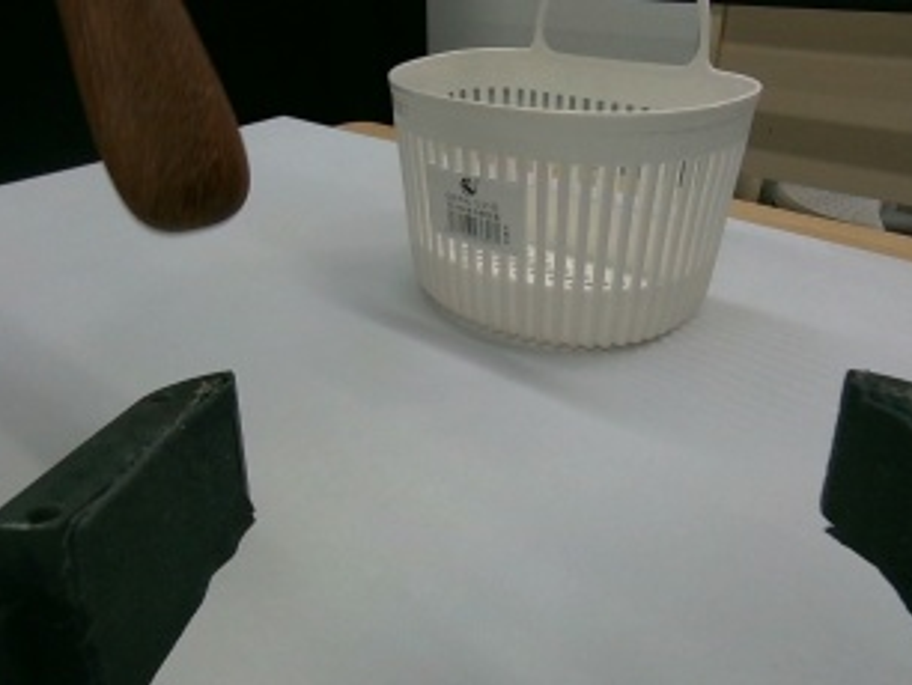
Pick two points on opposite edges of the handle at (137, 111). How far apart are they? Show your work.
True size ≈ 3.0 cm
Edges: (90, 127), (220, 84)
Apparent size = √((220 − 90)² + (127 − 84)²) = 137 px
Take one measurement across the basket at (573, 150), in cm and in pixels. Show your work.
True size ≈ 14.0 cm
Edges: (403, 174), (737, 174)
Apparent size = 737 − 403 = 334 px
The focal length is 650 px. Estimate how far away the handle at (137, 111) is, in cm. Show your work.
Distance from the camera = focal length × true size ÷ apparent size = 650 × 3.0 ÷ 137 = 14.2 cm
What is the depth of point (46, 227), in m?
0.410
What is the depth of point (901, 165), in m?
1.212
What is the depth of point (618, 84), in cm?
31.5
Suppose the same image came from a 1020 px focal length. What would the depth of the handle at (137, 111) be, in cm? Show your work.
Distance from the camera = focal length × true size ÷ apparent size = 1020 × 3.0 ÷ 137 = 22.3 cm
